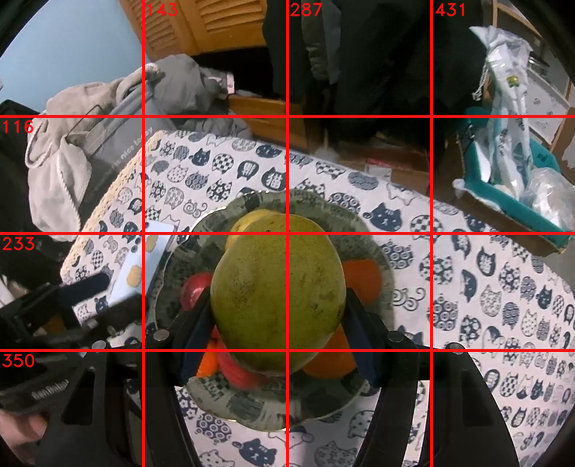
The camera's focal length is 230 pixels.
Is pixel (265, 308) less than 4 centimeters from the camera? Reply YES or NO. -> NO
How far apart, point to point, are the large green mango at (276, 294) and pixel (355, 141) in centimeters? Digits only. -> 68.9
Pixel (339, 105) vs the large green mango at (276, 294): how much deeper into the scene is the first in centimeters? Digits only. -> 32.9
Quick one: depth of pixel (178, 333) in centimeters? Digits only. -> 7.4
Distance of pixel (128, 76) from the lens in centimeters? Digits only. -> 41.4
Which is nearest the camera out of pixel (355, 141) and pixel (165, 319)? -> pixel (165, 319)
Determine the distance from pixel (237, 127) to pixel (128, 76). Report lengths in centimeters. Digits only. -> 47.0
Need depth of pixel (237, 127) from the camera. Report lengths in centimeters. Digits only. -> 79.7
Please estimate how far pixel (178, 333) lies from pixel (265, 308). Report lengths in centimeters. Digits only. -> 3.6
